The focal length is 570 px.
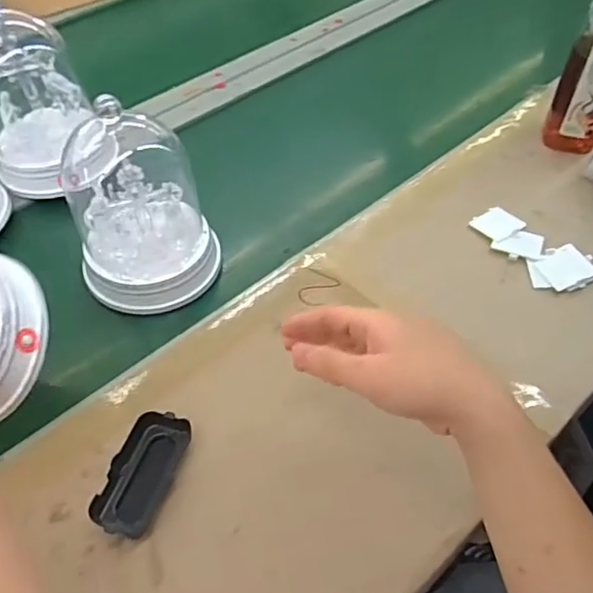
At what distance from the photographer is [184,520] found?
473 mm

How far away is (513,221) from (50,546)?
0.612 m

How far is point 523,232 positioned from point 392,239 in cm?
20.9

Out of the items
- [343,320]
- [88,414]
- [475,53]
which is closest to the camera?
[343,320]

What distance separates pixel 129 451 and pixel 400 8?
924 mm

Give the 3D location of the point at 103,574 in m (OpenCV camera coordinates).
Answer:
(-0.155, 0.224, 0.441)

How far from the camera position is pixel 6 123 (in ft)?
2.433

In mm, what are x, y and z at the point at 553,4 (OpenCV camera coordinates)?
(731, -813, 1684)

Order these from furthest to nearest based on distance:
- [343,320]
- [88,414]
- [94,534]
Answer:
[88,414] > [94,534] > [343,320]

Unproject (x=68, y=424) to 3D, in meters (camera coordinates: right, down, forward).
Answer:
(-0.219, 0.127, 0.544)

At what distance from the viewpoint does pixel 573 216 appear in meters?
0.727

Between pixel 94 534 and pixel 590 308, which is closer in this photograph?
pixel 94 534

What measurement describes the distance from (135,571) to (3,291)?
251mm

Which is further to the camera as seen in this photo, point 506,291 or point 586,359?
point 506,291

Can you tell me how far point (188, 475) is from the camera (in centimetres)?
49.6

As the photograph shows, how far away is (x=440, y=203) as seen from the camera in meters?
0.840

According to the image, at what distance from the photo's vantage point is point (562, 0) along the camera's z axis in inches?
64.99

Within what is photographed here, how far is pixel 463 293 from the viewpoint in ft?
2.288

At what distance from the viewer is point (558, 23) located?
1692 mm

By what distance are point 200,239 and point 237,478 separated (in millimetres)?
282

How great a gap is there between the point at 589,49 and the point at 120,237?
0.613 metres

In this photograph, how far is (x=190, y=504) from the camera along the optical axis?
0.482 m

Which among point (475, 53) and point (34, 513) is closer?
point (34, 513)
